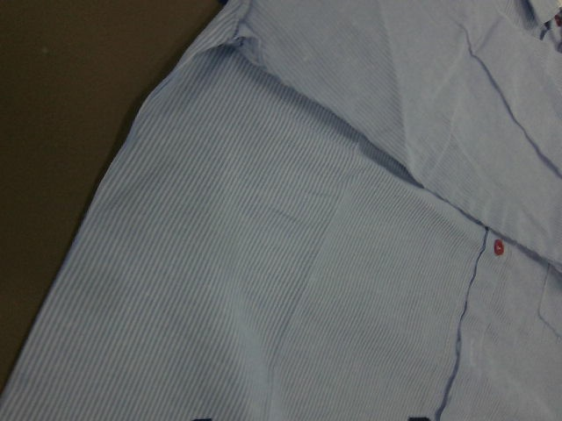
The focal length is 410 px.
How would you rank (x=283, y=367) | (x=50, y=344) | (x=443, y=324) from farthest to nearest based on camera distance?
(x=443, y=324) > (x=283, y=367) > (x=50, y=344)

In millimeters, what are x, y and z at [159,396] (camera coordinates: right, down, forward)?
(-63, 94, 210)

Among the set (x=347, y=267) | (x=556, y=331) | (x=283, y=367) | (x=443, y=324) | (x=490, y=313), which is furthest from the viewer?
(x=556, y=331)

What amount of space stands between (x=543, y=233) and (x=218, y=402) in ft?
0.979

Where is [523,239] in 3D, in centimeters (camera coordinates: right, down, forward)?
(20.0, 2.2, 33.6)

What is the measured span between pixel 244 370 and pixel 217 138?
0.131 m

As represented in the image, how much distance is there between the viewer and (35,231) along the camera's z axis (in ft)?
0.625

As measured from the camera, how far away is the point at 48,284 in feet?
0.632

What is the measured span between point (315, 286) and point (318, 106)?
11.4cm

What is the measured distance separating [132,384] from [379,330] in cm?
15.4

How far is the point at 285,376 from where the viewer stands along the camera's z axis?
0.238 m

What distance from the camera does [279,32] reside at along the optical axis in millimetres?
240

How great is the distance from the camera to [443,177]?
0.990 ft

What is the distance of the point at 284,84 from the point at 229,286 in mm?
126

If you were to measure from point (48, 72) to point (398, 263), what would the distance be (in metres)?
0.234

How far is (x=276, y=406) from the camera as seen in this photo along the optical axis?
9.15 inches

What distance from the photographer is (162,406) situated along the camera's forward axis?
8.28 inches

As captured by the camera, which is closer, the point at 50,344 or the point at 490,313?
the point at 50,344

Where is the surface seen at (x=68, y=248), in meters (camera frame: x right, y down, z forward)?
(-0.103, 0.017, 0.196)

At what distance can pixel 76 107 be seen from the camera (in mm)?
201

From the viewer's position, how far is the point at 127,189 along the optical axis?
20.9 centimetres

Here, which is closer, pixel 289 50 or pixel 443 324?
pixel 289 50

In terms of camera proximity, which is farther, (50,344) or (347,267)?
(347,267)
